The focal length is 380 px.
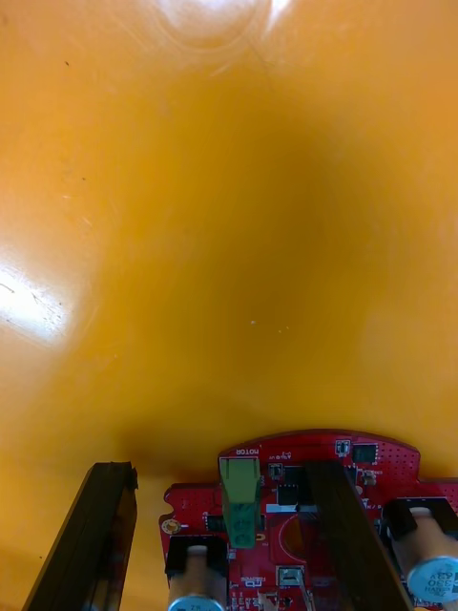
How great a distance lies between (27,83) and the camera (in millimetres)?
64

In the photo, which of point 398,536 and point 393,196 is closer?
point 393,196

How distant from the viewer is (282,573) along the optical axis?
0.12m

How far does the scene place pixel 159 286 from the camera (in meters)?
0.08

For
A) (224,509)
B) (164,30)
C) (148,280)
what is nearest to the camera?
(164,30)

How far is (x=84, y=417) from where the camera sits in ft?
0.33

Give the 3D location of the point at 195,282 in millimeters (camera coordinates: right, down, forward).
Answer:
(-5, -3, 81)

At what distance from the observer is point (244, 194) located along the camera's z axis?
2.84 inches

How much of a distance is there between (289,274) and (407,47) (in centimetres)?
4.4

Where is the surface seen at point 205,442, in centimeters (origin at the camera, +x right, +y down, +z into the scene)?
(-0.4, 4.0, 10.3)

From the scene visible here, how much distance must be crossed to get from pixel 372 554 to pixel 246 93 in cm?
8.8

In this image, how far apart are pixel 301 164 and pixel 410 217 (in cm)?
2.4

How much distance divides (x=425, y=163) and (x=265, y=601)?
0.14m

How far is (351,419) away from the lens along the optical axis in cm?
9.8

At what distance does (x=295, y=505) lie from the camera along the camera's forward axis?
107 mm

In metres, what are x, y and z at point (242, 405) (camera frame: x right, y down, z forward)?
(0.006, 0.028, 0.096)

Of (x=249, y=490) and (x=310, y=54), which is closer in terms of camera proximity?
(x=310, y=54)

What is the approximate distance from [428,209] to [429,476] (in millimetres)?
80

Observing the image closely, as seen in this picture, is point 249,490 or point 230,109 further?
point 249,490

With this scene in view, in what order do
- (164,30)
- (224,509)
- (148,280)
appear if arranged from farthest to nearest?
(224,509)
(148,280)
(164,30)

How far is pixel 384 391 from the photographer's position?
0.09 meters

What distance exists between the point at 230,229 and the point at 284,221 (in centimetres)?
1.1

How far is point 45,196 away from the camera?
0.240 ft
